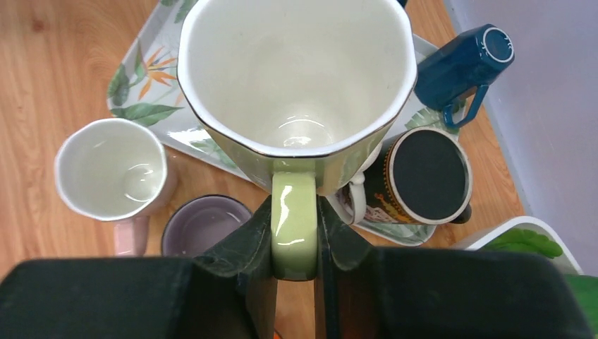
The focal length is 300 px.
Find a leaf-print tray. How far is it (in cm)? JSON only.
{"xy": [146, 99], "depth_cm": 36.2}
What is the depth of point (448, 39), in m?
0.50
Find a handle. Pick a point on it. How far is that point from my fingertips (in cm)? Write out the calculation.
Where the fingertips would meet: pixel (283, 204), depth ~ 14.9 cm
Handle: pixel (293, 225), depth ~ 10.2 cm
Ahead = object depth - fingertip depth = 10.2 - 14.9 = -4.7 cm
Right of the fingertips ~ 0.5 cm
Down from the fingertips ~ 0.1 cm
Straight-line distance = sqrt(ahead**2 + right**2 + down**2) = sqrt((-4.7)**2 + 0.5**2 + 0.1**2) = 4.7 cm
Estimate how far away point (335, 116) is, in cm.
17.3
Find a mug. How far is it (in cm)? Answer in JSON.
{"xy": [115, 178], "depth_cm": 28.5}
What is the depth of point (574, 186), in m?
0.42
